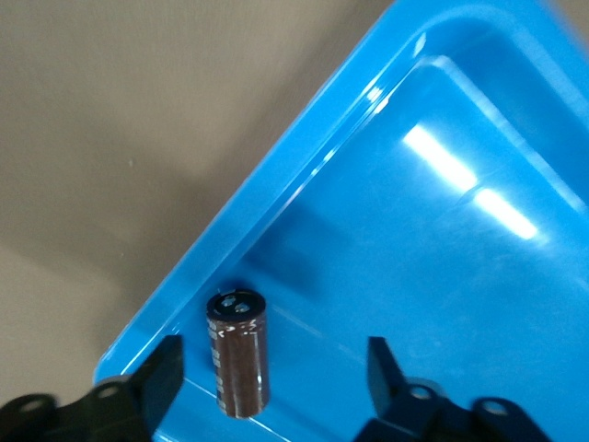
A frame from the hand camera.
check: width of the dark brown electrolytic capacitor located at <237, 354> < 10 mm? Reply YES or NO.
NO.
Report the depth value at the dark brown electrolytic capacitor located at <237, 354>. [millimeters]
The distance between the lens and the dark brown electrolytic capacitor located at <237, 354> is 168 mm.
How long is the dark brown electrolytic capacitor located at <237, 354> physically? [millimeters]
From one end to the other, the dark brown electrolytic capacitor located at <237, 354> is roughly 67 mm.
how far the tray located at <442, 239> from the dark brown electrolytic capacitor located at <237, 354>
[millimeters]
distance from the tray located at <442, 239> to the dark brown electrolytic capacitor located at <237, 354> is roughly 114 mm
